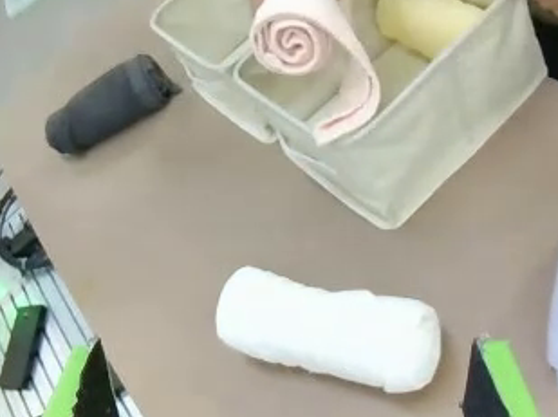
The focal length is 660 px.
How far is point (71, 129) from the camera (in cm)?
96.5
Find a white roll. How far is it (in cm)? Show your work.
Location: (360, 336)
Opposite edges: (318, 373), (338, 292)
Size in pixels = √((338 − 318)² + (373 − 292)²) = 83 px
Real size ≈ 7.6 cm
Depth = focal length × real size ÷ size in pixels = 660 × 7.6 ÷ 83 = 60.4 cm
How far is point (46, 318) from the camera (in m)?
1.046
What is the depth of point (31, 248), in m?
1.139
